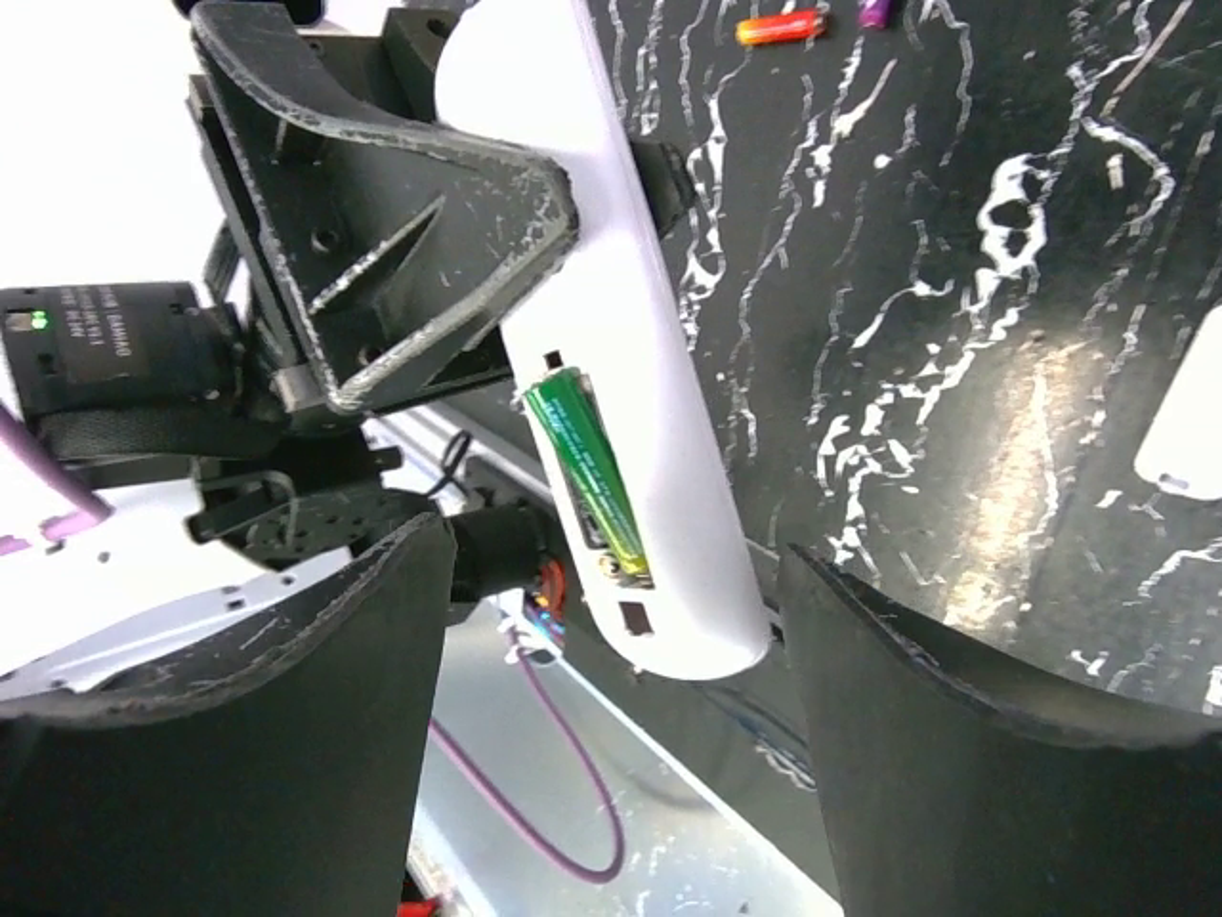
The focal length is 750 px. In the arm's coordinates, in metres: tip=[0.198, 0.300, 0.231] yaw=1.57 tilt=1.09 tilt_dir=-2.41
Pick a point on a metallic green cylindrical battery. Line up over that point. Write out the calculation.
Metallic green cylindrical battery: at (583, 470)
Spot straight below the gripper: (621, 561)
Error right in the picture ≈ -0.004 m
Error up in the picture ≈ 0.019 m
Picture right, in the arm's axes = (cos(yaw), sin(yaw)) = (cos(1.57), sin(1.57)) = (0.001, 1.000)
Picture up, in the arm's axes = (-sin(yaw), cos(yaw)) = (-1.000, 0.001)
Move = error right × picture right + error up × picture up = -0.004 × (0.001, 1.000) + 0.019 × (-1.000, 0.001) = (-0.019, -0.004) m
New position = tip + move = (0.198, 0.300) + (-0.019, -0.004) = (0.179, 0.296) m
Distance to move = √((-0.019)² + (-0.004)²) = 0.019 m
Lined up before moving (within 0.02 m)? 0.019 < 0.02, so yes
